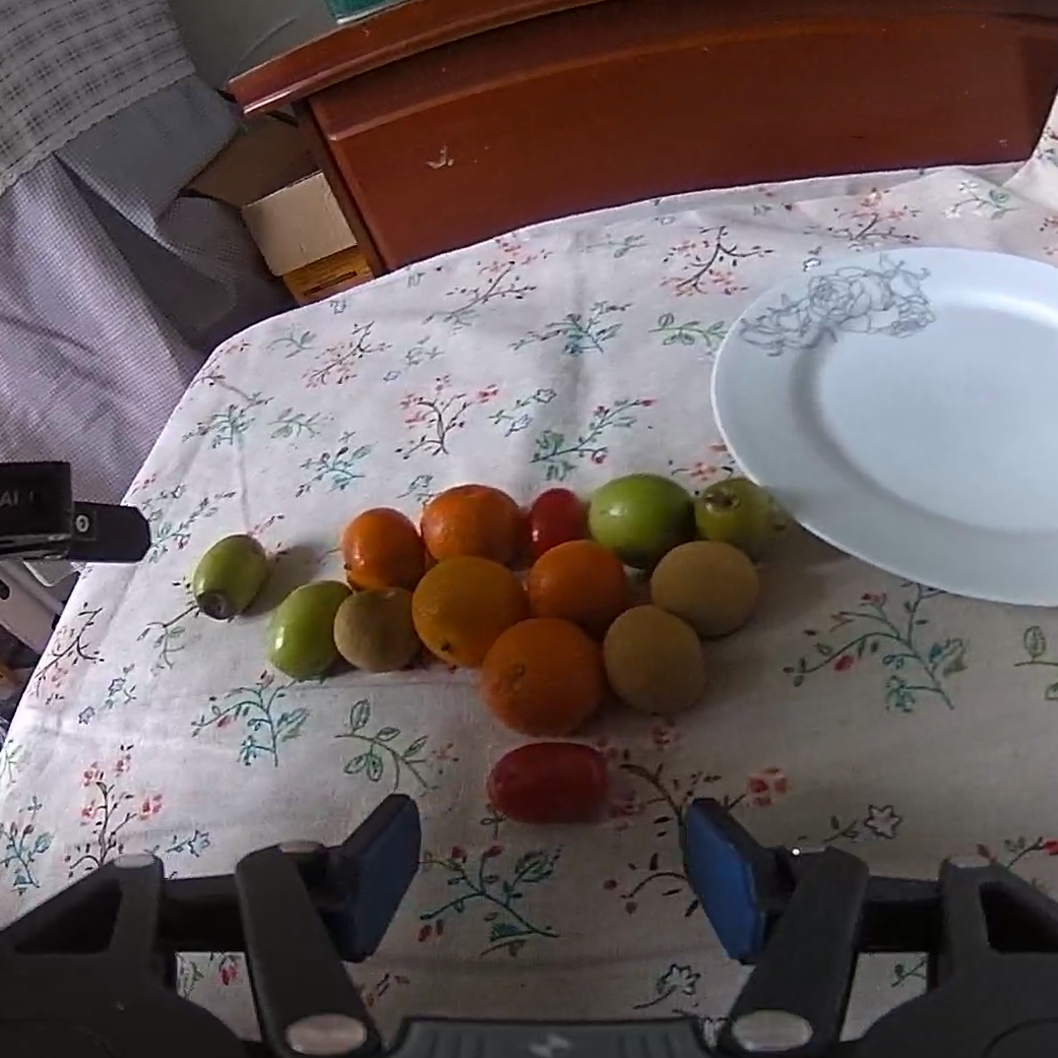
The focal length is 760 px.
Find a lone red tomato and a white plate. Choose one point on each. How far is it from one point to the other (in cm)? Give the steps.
Lone red tomato: pixel (546, 783), depth: about 18.7 cm
White plate: pixel (981, 424), depth: about 22.6 cm
Difference in the image plane: about 18.7 cm
Depth difference = 22.6 - 18.7 = 3.9 cm
Straight-line distance = sqrt(difference in the image plane^2 + depth difference^2) = sqrt(18.7^2 + 3.9^2) = 19.1 cm
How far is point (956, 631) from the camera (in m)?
0.19
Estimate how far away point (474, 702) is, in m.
0.23
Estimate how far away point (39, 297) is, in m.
0.47
